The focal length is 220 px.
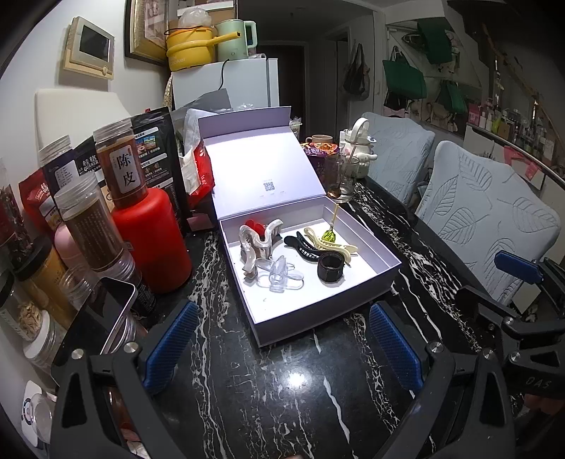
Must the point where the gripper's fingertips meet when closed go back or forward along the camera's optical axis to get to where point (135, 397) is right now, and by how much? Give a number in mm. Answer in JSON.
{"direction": "back", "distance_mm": 90}

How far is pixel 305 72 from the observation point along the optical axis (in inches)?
115.21

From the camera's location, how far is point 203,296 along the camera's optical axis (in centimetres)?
31.8

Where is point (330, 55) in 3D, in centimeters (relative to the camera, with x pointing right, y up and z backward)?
(72.7, 271.7, -228.5)

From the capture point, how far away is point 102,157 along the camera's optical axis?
19.0 cm

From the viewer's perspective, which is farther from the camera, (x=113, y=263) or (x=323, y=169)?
(x=323, y=169)

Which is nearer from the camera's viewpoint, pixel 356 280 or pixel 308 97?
pixel 356 280

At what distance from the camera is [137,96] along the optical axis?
0.537 m

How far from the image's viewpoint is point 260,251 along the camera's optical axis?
363mm

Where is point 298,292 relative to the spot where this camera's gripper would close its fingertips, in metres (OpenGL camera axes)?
(0.027, -0.045, -0.187)

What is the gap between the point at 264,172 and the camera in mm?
429

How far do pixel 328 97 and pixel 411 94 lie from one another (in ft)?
5.606

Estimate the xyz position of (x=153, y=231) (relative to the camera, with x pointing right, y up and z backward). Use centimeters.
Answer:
(-17.3, 1.1, -25.8)

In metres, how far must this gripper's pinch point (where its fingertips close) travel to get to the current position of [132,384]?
0.098

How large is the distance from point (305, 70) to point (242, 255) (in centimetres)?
391.4

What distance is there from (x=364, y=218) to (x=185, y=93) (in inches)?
37.13

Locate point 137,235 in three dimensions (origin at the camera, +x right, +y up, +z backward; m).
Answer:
(-0.192, 0.005, -0.244)

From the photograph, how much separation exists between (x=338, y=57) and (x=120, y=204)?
3.322 meters

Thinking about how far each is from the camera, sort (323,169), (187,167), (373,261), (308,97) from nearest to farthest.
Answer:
1. (373,261)
2. (187,167)
3. (323,169)
4. (308,97)

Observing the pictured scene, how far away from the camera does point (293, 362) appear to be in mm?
234

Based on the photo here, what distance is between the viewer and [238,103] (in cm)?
87.0

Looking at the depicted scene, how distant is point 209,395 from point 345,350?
0.178 meters

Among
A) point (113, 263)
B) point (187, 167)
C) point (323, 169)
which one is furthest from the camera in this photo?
point (323, 169)

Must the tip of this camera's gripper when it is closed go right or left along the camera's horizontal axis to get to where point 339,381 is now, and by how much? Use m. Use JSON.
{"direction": "right", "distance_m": 0.069}

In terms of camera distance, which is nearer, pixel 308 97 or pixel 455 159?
pixel 455 159

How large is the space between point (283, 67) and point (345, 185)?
143.18 inches

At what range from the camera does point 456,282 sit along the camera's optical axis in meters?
0.304
